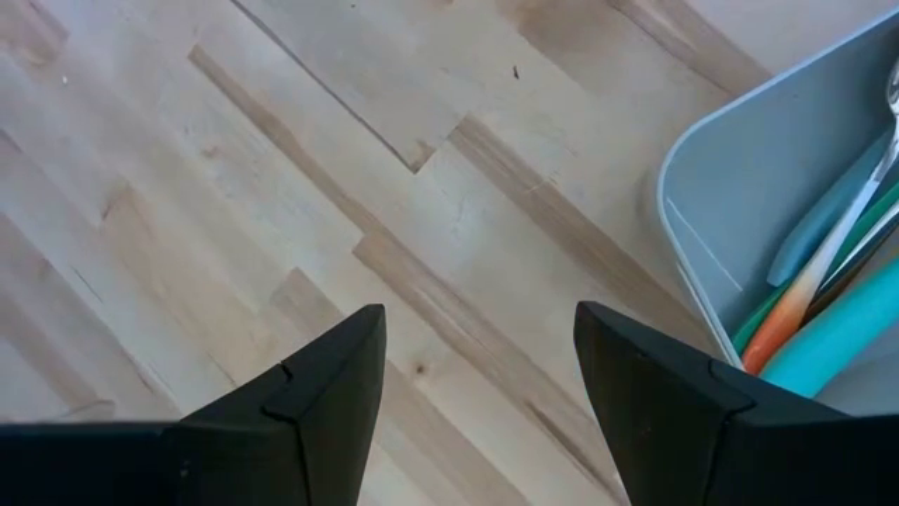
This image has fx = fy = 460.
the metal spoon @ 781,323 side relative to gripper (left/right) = Right.
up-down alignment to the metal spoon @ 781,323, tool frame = 1.6 inches down.
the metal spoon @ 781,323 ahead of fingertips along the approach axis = 2.8 inches.
